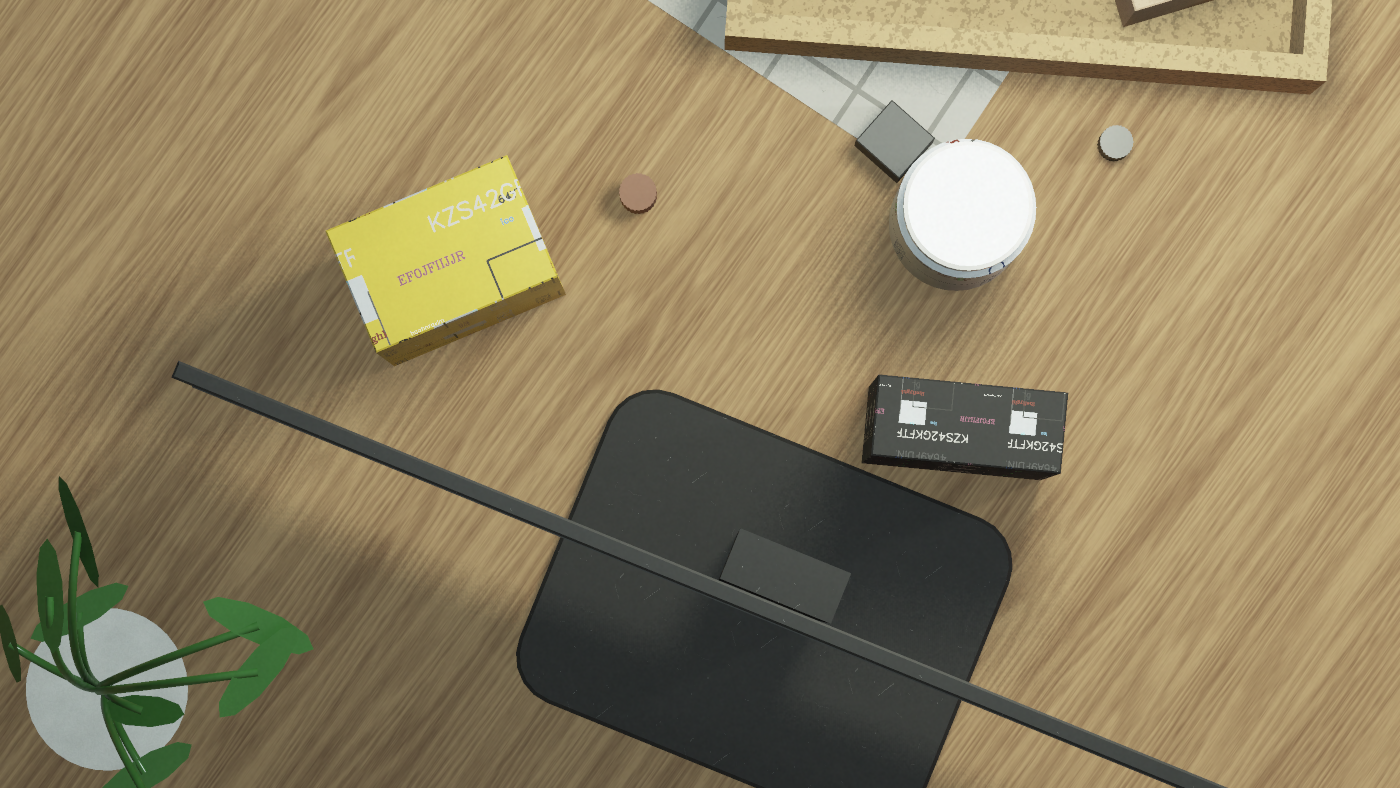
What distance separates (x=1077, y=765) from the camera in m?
2.876

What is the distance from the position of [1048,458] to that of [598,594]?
0.905ft

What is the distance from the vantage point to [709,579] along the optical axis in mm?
2456

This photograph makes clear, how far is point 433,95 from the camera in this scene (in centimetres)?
288.8

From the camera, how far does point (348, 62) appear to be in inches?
113.74

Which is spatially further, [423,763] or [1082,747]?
[423,763]

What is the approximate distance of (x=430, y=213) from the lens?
272.1 centimetres

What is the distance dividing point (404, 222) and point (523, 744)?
12.14 inches

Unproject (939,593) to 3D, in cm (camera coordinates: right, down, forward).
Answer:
(12.2, 10.1, 286.9)

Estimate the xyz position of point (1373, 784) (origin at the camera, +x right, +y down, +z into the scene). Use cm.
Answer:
(34.3, 19.9, 287.6)

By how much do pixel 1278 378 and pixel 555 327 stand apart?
0.370 m

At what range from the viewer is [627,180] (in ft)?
9.382

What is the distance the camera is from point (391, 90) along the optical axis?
2.888 meters

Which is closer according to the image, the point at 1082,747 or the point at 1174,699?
the point at 1082,747

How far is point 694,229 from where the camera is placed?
2886 millimetres

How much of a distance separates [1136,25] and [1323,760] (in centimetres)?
38.6
